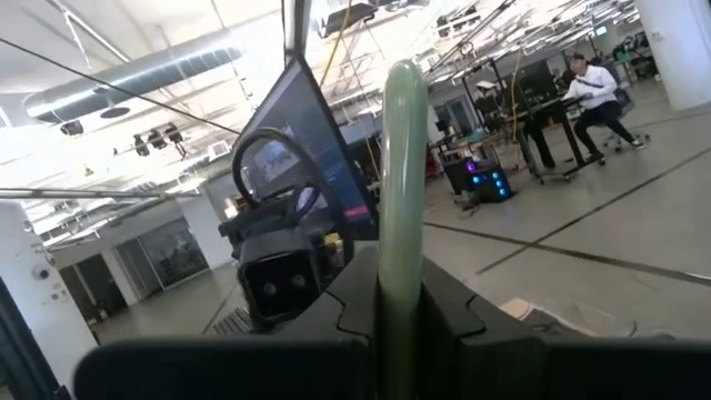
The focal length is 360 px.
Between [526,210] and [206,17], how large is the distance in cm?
377.3

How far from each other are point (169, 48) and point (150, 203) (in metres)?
2.422

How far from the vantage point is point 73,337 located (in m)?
3.404

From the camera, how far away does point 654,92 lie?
215.89 inches

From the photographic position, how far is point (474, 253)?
11.539 ft

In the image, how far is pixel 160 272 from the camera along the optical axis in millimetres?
4932

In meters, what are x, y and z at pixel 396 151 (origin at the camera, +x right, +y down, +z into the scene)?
(0.008, -0.010, 0.074)

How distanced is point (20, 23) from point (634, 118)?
7121mm

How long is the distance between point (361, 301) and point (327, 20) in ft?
12.910

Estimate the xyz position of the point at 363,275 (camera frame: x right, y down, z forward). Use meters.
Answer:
(0.002, 0.017, 0.085)

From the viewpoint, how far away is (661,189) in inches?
122.46

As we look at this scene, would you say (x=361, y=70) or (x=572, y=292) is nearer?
(x=572, y=292)

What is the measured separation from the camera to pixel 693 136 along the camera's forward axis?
13.025ft

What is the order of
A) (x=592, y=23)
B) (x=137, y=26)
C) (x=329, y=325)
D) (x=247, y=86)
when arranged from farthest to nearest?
(x=592, y=23), (x=247, y=86), (x=137, y=26), (x=329, y=325)

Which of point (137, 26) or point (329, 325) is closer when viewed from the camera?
point (329, 325)

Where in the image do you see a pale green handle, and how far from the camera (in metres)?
[400, 167], 0.075 metres

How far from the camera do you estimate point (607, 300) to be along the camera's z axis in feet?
6.837

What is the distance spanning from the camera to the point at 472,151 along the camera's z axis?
5.097 m
